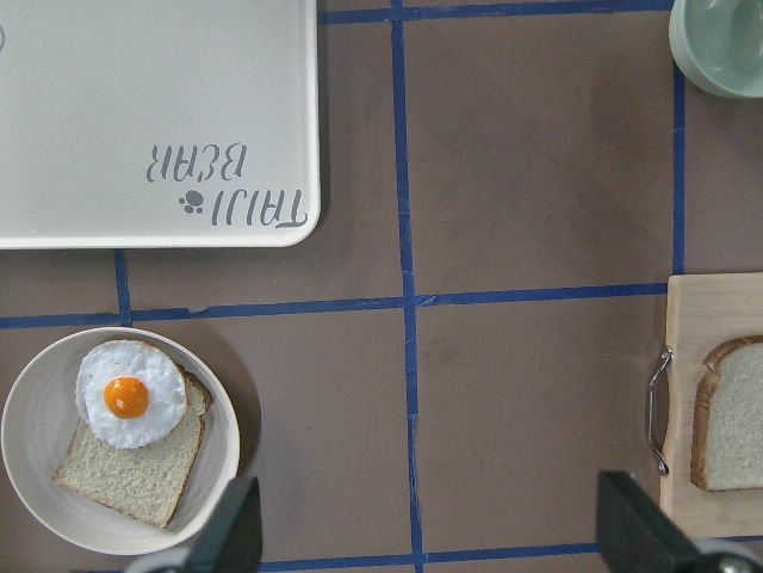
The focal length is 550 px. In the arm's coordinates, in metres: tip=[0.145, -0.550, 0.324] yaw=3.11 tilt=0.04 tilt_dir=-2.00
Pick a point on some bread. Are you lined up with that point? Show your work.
Bread: at (727, 444)
Spot straight below the gripper: (393, 333)
Gap right in the picture ≈ 0.287 m
Gap up in the picture ≈ -0.099 m
Picture right, in the arm's axes = (cos(yaw), sin(yaw)) = (cos(3.11), sin(3.11)) = (-1.000, 0.032)
Picture up, in the arm's axes = (-sin(yaw), cos(yaw)) = (-0.032, -1.000)
Move = gap right · picture right + gap up · picture up = 0.287 · (-1.000, 0.032) + (-0.099) · (-0.032, -1.000) = (-0.284, 0.108) m
Target = tip + move = (0.145, -0.550) + (-0.284, 0.108) = (-0.139, -0.442) m
Distance to move = √((-0.284)² + 0.108²) = 0.304 m
Lined up (within 0.02 m)? 0.304 ≥ 0.02, so no
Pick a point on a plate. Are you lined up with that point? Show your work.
Plate: at (41, 414)
Spot straight below the gripper: (393, 333)
Gap right in the picture ≈ -0.305 m
Gap up in the picture ≈ -0.065 m
Picture right, in the arm's axes = (cos(yaw), sin(yaw)) = (cos(3.11), sin(3.11)) = (-1.000, 0.032)
Picture up, in the arm's axes = (-sin(yaw), cos(yaw)) = (-0.032, -1.000)
Move = gap right · picture right + gap up · picture up = -0.305 · (-1.000, 0.032) + (-0.065) · (-0.032, -1.000) = (0.307, 0.055) m
Target = tip + move = (0.145, -0.550) + (0.307, 0.055) = (0.452, -0.495) m
Distance to move = √(0.307² + 0.055²) = 0.312 m
Lined up (within 0.02 m)? 0.312 ≥ 0.02, so no
